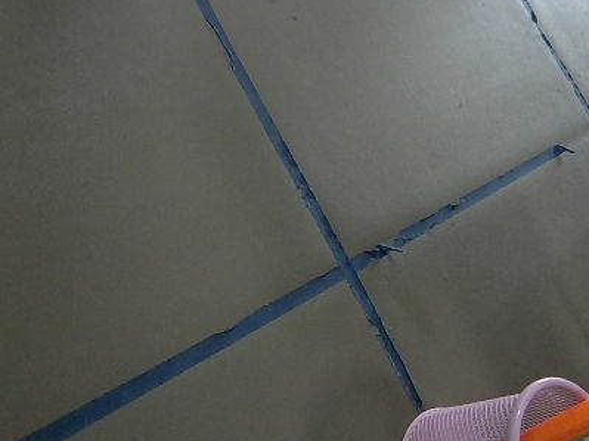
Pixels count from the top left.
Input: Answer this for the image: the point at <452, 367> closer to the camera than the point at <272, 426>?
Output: no
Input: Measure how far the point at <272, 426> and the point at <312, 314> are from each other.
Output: approx. 73 mm
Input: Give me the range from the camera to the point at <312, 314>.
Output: approx. 434 mm
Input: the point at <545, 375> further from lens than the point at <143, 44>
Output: yes
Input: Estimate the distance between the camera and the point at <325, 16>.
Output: approx. 534 mm
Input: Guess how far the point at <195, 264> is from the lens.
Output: approx. 403 mm
